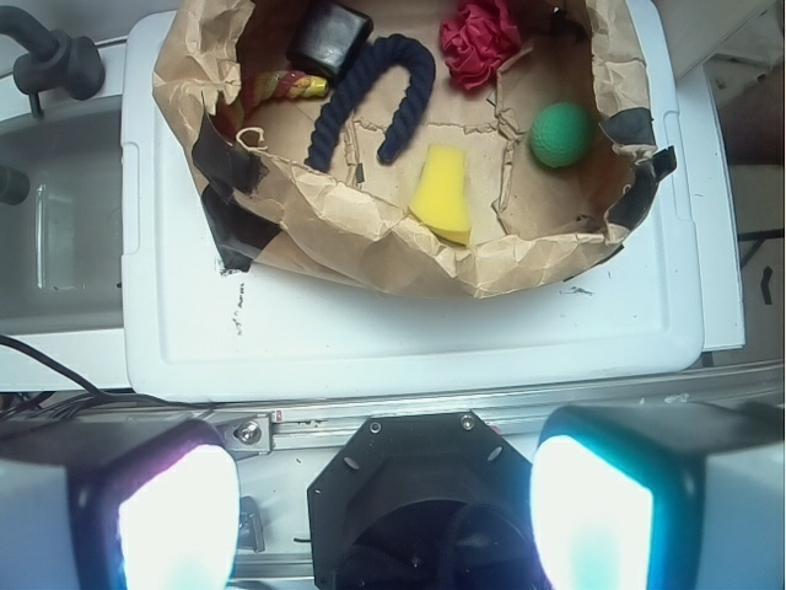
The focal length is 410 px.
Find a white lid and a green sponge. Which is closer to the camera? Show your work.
White lid: pixel (369, 333), depth ~ 27.8 cm
Green sponge: pixel (560, 135), depth ~ 25.2 cm
Depths: 25.2 < 27.8
Closer: green sponge
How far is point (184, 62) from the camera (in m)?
0.184
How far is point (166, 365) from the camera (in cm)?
27.7
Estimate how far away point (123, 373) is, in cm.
27.9
